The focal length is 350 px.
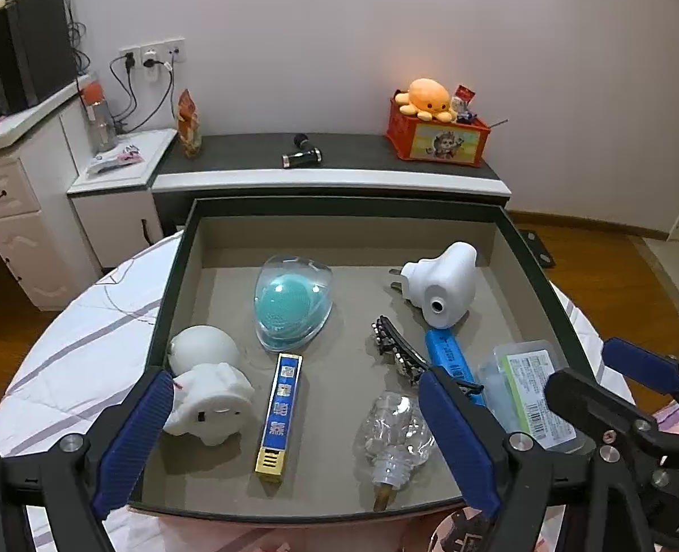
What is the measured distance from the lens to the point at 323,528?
0.537 feet

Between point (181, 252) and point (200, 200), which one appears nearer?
point (181, 252)

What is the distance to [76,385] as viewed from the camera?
7.66 inches

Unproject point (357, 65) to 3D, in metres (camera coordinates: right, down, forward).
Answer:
(0.085, -0.743, 1.079)

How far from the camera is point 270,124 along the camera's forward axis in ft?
3.91

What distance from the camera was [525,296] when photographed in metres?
0.27

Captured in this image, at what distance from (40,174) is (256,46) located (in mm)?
807

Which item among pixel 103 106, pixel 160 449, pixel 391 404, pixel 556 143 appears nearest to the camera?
pixel 160 449

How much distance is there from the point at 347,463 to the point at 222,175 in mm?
950

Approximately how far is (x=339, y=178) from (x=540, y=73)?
1.05 m

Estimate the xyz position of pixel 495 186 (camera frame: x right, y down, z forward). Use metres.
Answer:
(0.556, -0.307, 1.112)

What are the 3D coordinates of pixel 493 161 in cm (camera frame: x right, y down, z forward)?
(72.1, -51.4, 143.4)

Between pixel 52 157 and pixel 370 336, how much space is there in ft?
3.48

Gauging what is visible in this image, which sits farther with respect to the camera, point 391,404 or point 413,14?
point 413,14

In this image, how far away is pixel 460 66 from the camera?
1.11 m

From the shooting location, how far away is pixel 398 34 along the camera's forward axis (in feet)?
3.30

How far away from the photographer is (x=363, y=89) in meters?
1.15

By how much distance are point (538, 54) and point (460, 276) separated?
144.9cm

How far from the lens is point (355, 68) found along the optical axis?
1086 mm

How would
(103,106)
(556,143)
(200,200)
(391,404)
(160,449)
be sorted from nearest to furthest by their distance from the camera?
(160,449) < (391,404) < (200,200) < (103,106) < (556,143)

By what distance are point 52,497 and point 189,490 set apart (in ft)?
0.50

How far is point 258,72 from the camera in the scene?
3.427 feet
